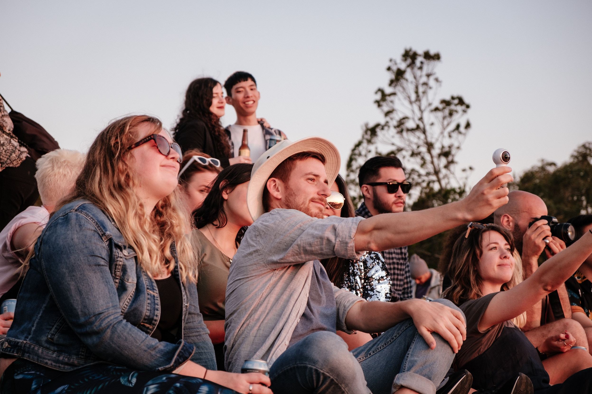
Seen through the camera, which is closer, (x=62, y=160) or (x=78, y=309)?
(x=78, y=309)

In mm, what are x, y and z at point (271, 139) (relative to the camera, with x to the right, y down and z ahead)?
(-292, -678, 6578)

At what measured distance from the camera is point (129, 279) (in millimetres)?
2459

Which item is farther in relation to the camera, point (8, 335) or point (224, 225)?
point (224, 225)

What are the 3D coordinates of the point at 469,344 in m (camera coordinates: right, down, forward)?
(1.15, 0.98, 3.69)

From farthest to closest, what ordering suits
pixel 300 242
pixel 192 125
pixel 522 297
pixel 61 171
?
pixel 192 125
pixel 61 171
pixel 522 297
pixel 300 242

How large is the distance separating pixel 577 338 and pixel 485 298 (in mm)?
1043

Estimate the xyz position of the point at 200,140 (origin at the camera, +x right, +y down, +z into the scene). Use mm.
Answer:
(-1035, -613, 6004)

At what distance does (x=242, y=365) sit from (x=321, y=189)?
1185 millimetres

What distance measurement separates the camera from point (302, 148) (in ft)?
11.3

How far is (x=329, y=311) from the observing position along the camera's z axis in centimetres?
309

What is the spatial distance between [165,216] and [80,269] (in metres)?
0.82

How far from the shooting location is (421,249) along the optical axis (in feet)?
56.5

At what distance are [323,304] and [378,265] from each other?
1586 mm

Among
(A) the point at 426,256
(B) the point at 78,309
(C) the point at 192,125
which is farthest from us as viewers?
(A) the point at 426,256

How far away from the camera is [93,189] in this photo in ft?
8.76

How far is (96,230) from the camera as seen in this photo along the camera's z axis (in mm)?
2402

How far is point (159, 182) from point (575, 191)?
2218cm

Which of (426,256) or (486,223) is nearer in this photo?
(486,223)

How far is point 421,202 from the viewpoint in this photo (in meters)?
18.0

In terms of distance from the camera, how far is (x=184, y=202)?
337 centimetres

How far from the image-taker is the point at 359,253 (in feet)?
8.44

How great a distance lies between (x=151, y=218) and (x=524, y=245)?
132 inches
